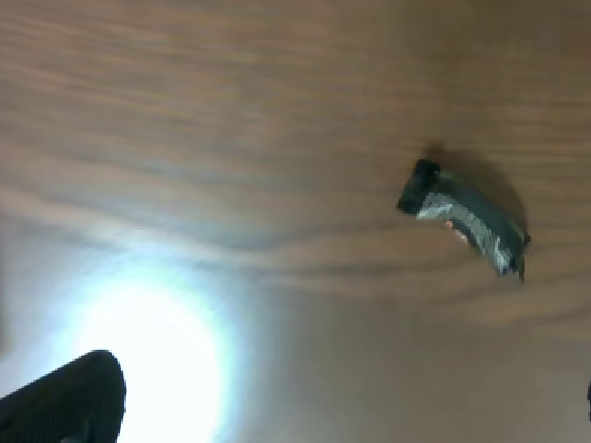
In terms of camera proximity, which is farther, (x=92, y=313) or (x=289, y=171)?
(x=92, y=313)

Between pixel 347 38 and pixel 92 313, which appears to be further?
pixel 92 313

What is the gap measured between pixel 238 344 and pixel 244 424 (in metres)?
0.050

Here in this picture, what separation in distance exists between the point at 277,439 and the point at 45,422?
0.796 feet

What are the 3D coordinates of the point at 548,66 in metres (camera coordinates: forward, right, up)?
(0.243, 0.135, 0.083)

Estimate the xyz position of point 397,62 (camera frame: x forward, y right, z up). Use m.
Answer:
(0.250, 0.054, 0.084)

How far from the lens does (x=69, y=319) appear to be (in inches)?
11.37

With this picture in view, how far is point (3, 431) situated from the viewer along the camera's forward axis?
0.215ft

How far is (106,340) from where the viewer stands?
0.290 metres

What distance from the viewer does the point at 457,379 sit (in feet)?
0.912

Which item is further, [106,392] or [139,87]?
[139,87]

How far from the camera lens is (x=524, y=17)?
240 millimetres

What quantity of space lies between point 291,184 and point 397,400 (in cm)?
14.1

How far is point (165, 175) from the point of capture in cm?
27.0

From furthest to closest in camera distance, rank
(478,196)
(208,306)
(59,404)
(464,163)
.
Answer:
(208,306) → (464,163) → (478,196) → (59,404)

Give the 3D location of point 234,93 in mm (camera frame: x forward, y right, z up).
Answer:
(259, -31, 67)

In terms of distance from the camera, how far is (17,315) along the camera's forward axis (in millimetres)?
291

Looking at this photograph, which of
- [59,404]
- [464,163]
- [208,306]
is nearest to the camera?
[59,404]

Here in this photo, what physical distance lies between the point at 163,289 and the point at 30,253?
0.074m

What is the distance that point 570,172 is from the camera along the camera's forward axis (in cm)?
25.2

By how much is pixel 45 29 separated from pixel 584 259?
1.035 ft

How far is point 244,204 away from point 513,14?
0.175m

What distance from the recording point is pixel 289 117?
0.851 feet
